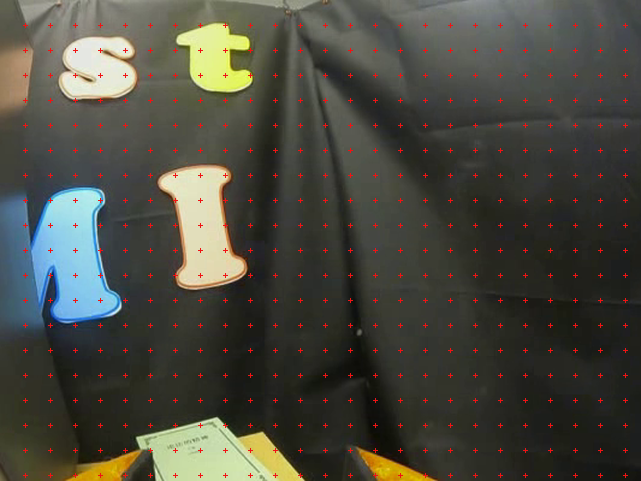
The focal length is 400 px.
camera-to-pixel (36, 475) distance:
25.5 cm
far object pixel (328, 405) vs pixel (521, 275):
pixel (328, 405)
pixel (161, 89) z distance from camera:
76.6 cm
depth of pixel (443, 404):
69.0 cm
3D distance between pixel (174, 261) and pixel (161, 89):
45.4 cm
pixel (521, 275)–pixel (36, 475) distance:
80.6 cm
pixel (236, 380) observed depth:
77.0 cm
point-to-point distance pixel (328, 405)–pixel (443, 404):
27.7 cm
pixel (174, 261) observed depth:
72.6 cm
